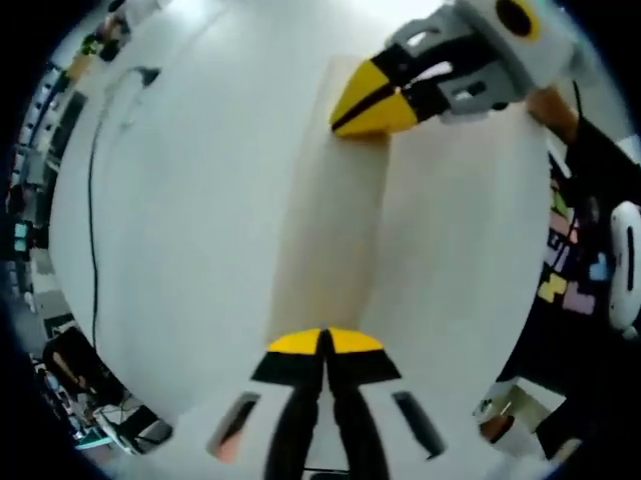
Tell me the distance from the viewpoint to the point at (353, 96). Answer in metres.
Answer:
The camera is 0.103 m from the point at (353, 96).
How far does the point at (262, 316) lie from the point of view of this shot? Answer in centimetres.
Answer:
Maybe 15.3 cm.
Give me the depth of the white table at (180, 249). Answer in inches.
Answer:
Roughly 6.2 in from the viewpoint.
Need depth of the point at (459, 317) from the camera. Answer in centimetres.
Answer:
It's 14.7 cm away.
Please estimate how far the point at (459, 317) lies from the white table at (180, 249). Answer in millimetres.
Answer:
~255 mm
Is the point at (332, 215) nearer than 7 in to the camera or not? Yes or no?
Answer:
yes
